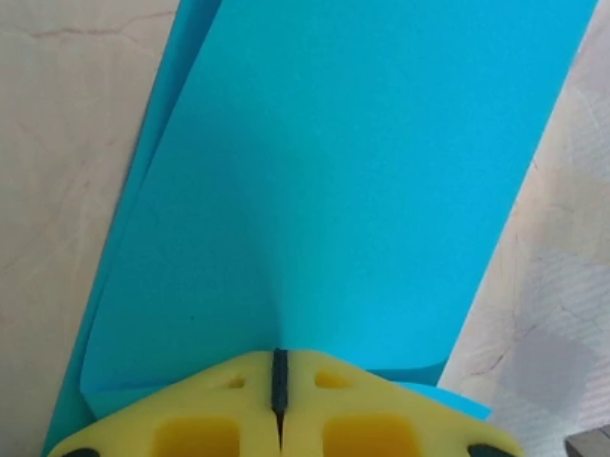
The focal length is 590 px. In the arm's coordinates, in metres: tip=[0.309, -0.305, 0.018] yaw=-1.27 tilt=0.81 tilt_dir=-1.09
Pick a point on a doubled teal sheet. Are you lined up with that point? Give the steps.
Doubled teal sheet: at (320, 204)
Spot straight below the gripper: (270, 378)
Gap right in the picture ≈ 0.010 m
Gap up in the picture ≈ 0.028 m
Picture right, in the arm's axes = (cos(yaw), sin(yaw)) = (cos(-1.27), sin(-1.27)) = (0.296, -0.955)
Picture up, in the arm's axes = (-sin(yaw), cos(yaw)) = (0.955, 0.296)
Move = gap right × picture right + gap up × picture up = 0.010 × (0.296, -0.955) + 0.028 × (0.955, 0.296) = (0.030, -0.001) m
Target = tip + move = (0.309, -0.305) + (0.030, -0.001) = (0.339, -0.306) m
Length of the move = √(0.030² + (-0.001)²) = 0.030 m
Lined up (within 0.02 m)? 0.030 ≥ 0.02, so no
